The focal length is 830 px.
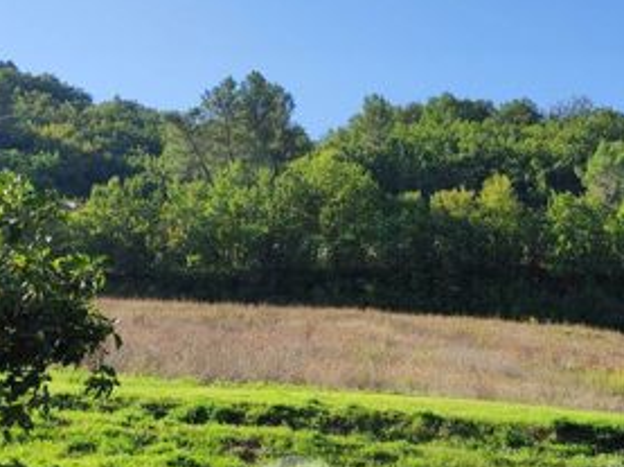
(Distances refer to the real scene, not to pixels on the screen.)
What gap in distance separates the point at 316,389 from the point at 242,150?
61076 millimetres

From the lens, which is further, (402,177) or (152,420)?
(402,177)

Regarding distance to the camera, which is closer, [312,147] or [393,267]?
[393,267]

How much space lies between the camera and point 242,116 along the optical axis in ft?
253

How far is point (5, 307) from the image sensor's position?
9.19m

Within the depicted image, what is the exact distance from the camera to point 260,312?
3636 cm

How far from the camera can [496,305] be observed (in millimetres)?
46367

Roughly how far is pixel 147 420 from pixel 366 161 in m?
60.0

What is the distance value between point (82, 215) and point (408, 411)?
3949 centimetres

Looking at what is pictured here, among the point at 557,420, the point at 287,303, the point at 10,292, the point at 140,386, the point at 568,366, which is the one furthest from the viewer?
the point at 287,303

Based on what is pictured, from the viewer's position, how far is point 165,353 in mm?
21686

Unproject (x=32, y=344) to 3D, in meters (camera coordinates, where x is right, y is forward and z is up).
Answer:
(-2.88, 9.41, -1.17)

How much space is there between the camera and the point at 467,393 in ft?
59.9

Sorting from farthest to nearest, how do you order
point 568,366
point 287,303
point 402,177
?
point 402,177, point 287,303, point 568,366

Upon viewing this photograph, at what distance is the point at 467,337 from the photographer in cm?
3132

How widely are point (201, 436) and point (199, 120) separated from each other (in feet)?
219

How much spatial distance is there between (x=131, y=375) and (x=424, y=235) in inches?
1267

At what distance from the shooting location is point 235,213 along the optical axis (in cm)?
5056

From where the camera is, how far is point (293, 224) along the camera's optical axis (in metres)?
50.3

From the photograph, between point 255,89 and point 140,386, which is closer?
point 140,386

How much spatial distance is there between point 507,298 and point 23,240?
132 ft

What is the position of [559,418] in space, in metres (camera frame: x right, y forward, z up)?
(4.12, 13.40, -3.10)

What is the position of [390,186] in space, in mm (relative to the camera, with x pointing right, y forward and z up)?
(6960, 72174, 4092)
